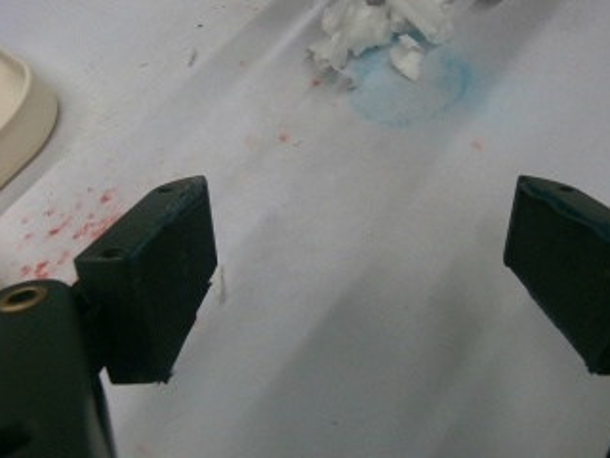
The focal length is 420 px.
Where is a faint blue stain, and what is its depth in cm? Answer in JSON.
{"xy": [397, 102], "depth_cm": 15.5}
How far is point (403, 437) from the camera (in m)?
0.104
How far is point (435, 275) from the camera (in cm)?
12.2
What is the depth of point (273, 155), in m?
0.157
